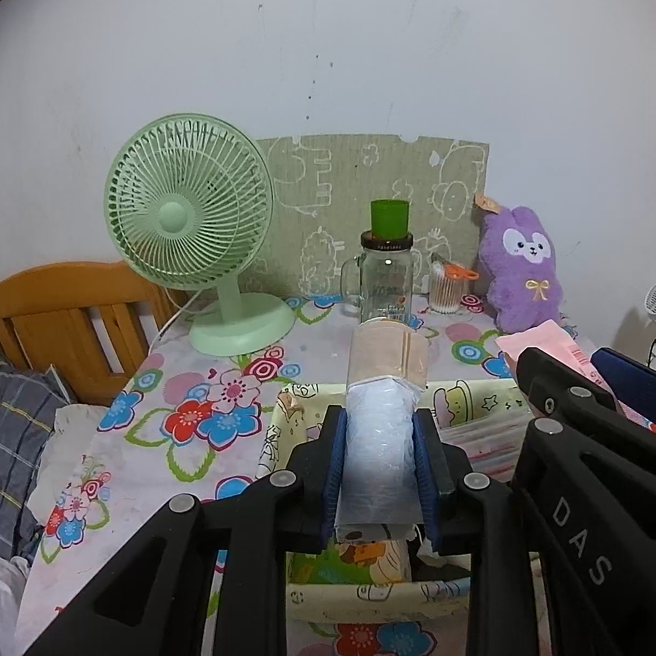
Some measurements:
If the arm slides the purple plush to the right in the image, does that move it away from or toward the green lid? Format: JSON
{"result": "away from"}
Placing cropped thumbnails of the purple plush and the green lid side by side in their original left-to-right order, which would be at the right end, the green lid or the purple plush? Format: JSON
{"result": "the purple plush"}
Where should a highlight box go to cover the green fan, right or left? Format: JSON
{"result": "left"}
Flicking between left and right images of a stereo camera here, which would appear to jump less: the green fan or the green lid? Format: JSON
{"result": "the green lid"}
